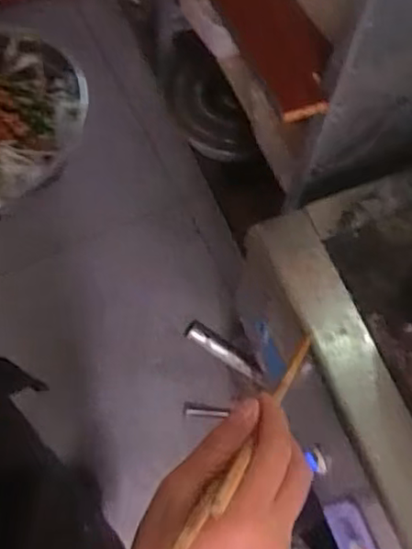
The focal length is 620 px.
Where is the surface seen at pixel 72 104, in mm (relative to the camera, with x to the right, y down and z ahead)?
(-115, -147, 517)

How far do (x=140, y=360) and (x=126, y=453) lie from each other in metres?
0.197

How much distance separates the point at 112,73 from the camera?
4.896 ft

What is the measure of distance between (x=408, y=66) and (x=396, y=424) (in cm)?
40.4

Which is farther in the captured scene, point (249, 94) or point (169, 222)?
point (169, 222)

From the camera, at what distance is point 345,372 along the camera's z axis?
735 millimetres

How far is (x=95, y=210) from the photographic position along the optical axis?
146.5 cm

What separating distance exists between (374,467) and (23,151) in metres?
0.497

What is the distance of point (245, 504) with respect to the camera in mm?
325

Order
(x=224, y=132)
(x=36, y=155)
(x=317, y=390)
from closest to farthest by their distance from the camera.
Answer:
(x=36, y=155), (x=317, y=390), (x=224, y=132)

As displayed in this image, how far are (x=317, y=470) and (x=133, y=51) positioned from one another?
1073 mm

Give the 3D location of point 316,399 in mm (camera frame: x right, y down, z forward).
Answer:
(147, 162, 836)

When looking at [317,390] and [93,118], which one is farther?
[93,118]

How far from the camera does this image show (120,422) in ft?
4.638

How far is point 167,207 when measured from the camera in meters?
1.442

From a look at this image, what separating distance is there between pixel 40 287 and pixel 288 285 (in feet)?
2.777

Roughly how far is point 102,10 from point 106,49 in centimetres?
16.2

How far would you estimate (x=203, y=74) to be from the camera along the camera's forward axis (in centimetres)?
129.7

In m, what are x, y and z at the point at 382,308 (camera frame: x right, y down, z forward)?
(0.213, 0.038, 0.747)

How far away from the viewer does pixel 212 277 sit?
1412 millimetres

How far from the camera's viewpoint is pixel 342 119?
2.422 feet

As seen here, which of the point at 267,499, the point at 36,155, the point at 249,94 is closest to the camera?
the point at 267,499
